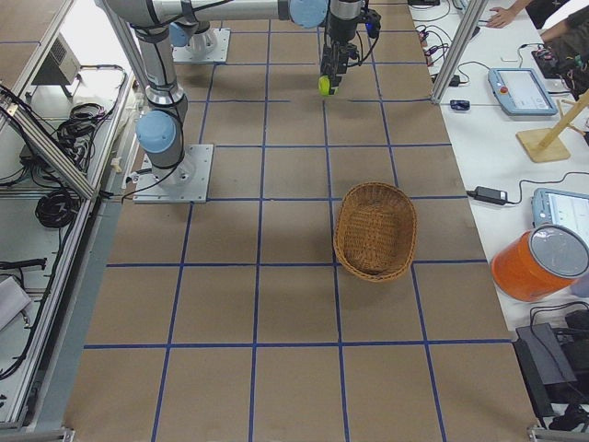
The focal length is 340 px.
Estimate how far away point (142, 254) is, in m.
1.083
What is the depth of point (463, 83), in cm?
157.7
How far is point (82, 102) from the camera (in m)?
2.336
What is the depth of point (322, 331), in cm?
96.3
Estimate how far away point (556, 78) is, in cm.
158.5
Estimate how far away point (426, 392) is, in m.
0.886
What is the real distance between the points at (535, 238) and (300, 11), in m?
0.865
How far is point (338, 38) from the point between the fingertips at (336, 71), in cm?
12.7
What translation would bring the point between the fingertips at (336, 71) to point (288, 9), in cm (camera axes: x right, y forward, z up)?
-13.6, -30.9, -0.5
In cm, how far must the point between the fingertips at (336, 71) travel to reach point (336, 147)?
33.9
